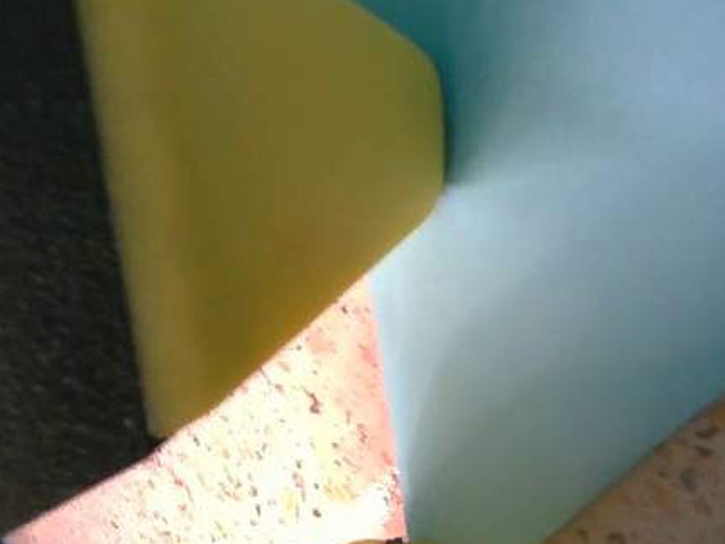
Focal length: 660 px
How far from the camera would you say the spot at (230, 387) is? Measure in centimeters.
That's 4.5 cm.
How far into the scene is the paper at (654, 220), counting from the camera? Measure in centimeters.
That's 5.7 cm.
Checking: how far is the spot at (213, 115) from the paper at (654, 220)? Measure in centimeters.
3.8 cm
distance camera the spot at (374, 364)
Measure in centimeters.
The camera is 8.8 cm from the spot at (374, 364).
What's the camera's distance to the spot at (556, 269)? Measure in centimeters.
I'd estimate 6.5 cm.
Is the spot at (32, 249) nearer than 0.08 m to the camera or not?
yes
